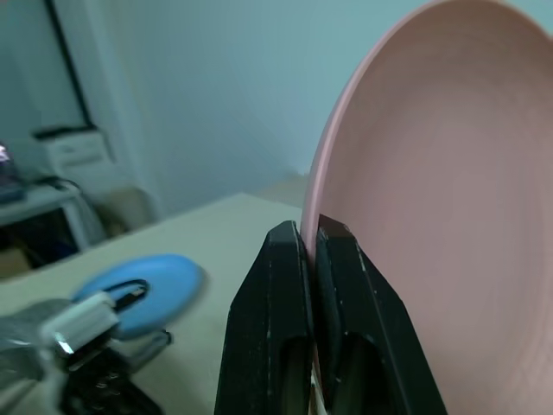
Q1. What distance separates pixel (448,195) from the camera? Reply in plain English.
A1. Depth: 14.2 cm.

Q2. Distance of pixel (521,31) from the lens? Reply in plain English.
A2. 13.6 cm.

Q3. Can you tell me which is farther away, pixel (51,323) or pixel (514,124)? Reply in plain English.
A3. Pixel (51,323) is further.

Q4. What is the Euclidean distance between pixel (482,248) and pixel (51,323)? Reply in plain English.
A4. Around 28.6 cm.

